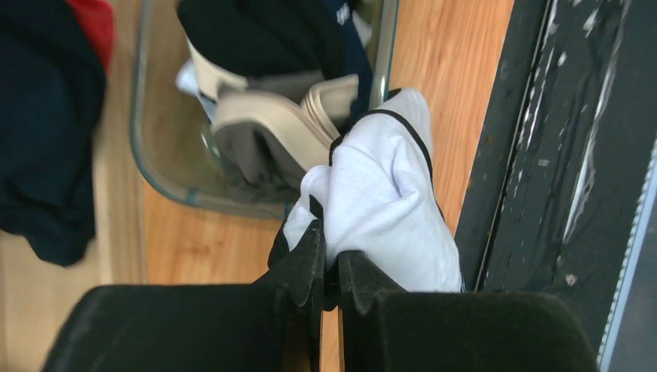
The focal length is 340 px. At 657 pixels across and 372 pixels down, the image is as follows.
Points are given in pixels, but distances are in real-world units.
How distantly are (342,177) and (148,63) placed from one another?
30.1cm

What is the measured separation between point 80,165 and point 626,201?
55.5 cm

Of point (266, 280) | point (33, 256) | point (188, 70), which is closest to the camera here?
point (266, 280)

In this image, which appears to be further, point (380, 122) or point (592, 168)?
point (592, 168)

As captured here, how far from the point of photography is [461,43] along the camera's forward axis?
350mm

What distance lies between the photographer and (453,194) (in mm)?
351

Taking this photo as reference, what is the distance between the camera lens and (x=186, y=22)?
27.5cm

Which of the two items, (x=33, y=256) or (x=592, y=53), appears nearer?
(x=592, y=53)

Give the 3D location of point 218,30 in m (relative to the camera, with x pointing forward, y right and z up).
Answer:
(0.272, -0.095, 0.130)

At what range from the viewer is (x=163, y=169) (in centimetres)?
33.2

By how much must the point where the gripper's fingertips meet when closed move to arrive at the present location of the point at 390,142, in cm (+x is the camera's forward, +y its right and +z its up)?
(1.3, 2.8, 4.1)

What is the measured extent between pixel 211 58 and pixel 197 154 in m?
0.14

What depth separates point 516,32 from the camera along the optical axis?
344 millimetres

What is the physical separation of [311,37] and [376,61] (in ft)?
0.20

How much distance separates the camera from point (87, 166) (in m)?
0.37

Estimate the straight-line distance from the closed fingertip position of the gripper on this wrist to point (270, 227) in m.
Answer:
0.25

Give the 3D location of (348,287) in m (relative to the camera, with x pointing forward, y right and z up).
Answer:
(0.080, 0.003, -0.023)

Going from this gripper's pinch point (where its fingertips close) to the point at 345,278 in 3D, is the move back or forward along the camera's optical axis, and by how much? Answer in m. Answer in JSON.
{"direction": "back", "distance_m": 0.063}

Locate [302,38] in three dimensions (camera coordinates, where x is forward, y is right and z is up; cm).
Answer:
(29.1, -2.8, 13.2)

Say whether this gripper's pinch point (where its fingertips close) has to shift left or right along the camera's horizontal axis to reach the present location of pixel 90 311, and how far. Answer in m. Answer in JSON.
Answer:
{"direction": "left", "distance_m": 0.024}

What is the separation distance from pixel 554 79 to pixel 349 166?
0.31m

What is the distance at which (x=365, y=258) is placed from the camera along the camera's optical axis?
0.338 feet

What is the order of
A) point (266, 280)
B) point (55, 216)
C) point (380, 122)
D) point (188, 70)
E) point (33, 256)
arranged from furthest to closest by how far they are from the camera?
1. point (33, 256)
2. point (55, 216)
3. point (188, 70)
4. point (380, 122)
5. point (266, 280)

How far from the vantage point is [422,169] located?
0.538 feet

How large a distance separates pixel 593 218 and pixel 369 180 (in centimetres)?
30.2

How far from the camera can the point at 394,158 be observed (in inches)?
6.19

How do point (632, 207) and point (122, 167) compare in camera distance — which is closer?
point (632, 207)
